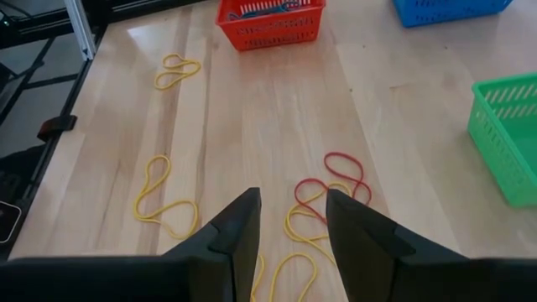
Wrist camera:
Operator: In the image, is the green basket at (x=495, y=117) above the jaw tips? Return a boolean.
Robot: True
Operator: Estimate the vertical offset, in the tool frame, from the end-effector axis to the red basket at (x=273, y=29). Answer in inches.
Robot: Up: 3.3 inches
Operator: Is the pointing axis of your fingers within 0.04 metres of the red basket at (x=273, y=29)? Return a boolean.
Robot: False
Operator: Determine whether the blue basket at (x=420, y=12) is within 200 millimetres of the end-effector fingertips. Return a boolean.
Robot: False
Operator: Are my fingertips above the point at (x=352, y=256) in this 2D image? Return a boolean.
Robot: True
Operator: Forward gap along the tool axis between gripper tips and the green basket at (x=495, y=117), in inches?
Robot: 5.0 inches
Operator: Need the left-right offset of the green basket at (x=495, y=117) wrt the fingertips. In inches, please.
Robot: Right: 7.0 inches
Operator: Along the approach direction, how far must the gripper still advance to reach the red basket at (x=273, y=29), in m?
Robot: 0.323 metres
